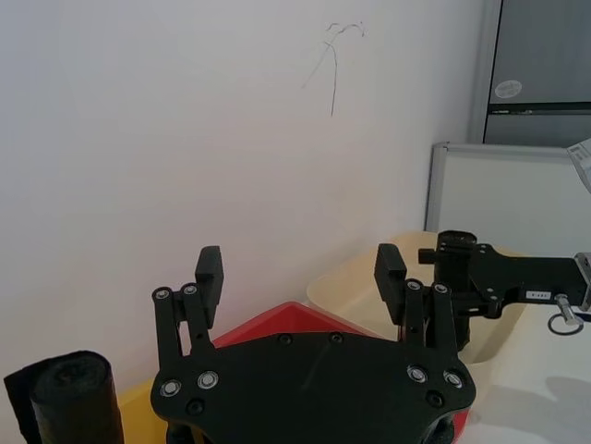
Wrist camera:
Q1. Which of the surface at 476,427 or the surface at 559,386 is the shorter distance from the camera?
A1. The surface at 476,427 is in front.

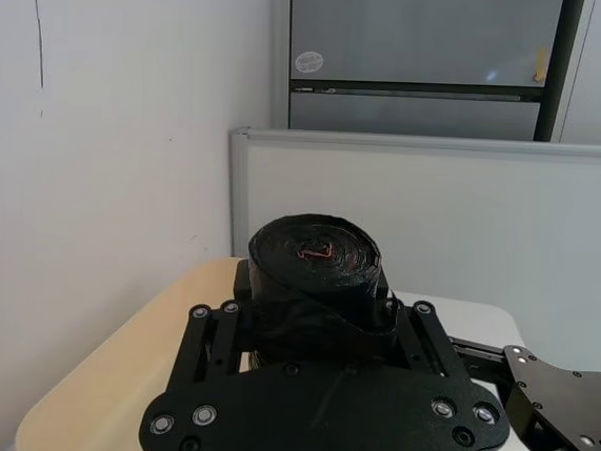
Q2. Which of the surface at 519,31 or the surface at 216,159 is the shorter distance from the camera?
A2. The surface at 216,159 is in front.

